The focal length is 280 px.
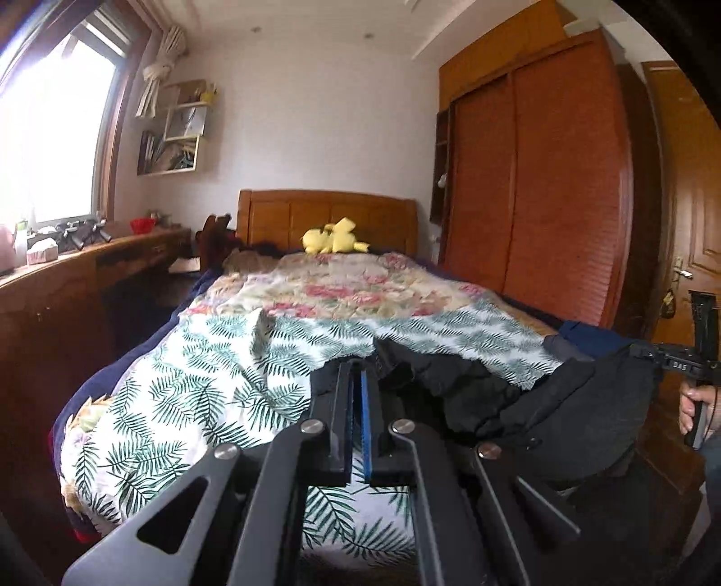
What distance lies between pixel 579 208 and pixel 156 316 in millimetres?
2025

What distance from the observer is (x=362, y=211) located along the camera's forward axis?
2.107 metres

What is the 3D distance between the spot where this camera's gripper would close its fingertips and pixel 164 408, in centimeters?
46.2

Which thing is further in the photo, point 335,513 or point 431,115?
point 431,115

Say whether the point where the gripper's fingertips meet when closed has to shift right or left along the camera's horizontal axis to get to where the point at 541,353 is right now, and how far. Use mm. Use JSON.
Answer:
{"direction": "right", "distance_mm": 556}

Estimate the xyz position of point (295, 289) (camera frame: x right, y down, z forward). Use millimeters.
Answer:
(-293, -50, 1275)

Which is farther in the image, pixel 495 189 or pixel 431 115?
pixel 431 115

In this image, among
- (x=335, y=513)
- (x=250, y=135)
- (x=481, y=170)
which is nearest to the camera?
(x=335, y=513)

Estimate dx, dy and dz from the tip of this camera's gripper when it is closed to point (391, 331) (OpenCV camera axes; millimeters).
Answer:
(107, 68, 748)

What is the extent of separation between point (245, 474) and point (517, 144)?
1.646 meters

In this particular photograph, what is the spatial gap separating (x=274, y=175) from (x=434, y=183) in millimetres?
1348

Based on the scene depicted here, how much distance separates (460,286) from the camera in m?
1.273

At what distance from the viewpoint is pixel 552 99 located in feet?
2.647

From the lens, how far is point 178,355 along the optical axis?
1.901 ft

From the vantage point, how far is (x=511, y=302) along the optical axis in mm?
1105

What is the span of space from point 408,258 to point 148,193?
2.183m

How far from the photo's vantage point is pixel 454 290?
4.039 ft

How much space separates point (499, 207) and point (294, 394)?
144.4cm

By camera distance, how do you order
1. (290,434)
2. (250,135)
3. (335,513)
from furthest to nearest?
(250,135), (335,513), (290,434)

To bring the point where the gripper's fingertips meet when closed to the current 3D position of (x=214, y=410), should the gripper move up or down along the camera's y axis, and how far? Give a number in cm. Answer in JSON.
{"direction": "down", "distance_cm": 16.0}

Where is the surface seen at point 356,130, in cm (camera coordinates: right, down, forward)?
(-1.5, -137.8, 196.1)

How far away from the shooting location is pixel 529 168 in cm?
108.5

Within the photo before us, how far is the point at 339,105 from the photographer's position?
73.11 inches

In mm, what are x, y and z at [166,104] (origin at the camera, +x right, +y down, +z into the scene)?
(-1501, -1521, 1345)

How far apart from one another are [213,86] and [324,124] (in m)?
1.024

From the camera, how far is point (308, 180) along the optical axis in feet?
6.603

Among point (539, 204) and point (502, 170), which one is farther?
point (502, 170)
